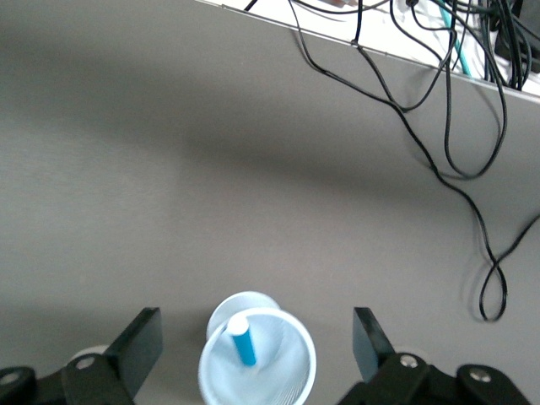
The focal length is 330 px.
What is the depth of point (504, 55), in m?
0.465
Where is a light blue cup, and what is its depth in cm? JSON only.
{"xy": [287, 375], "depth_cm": 29.3}
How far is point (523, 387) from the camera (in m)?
0.391
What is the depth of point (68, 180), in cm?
33.6
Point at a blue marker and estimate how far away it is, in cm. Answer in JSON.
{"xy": [243, 344], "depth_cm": 24.5}
